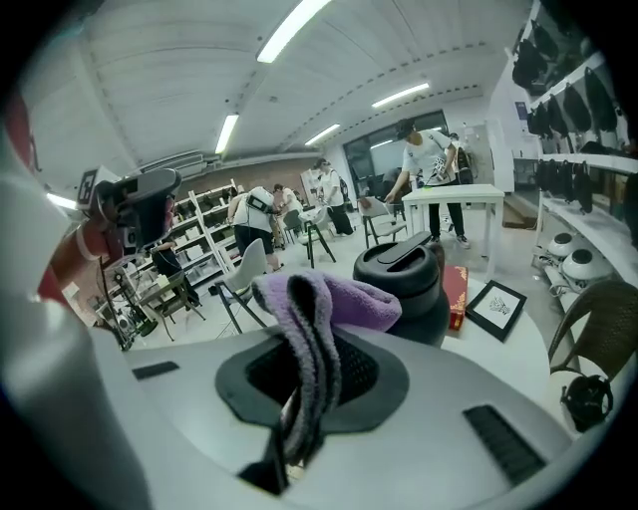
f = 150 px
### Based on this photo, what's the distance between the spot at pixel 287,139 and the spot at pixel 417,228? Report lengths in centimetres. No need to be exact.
424cm

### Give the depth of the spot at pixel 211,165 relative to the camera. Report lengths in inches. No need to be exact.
121in

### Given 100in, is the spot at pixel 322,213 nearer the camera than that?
yep

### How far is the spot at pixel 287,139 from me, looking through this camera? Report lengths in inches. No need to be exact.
153in

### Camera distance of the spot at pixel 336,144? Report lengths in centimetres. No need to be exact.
487cm

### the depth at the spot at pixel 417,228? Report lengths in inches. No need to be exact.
91in

